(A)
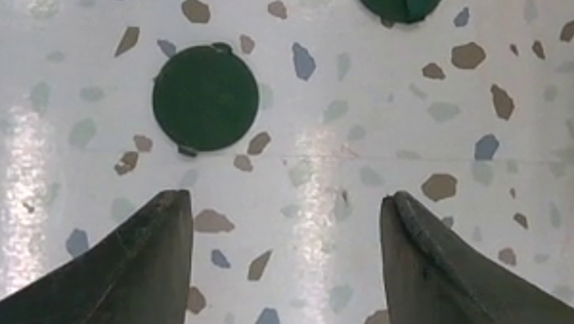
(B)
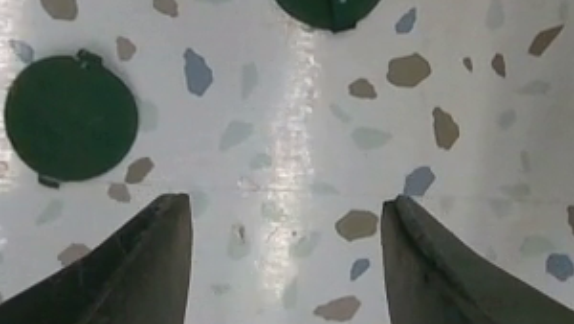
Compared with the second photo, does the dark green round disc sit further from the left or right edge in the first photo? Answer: left
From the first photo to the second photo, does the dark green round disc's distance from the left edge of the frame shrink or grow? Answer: shrink
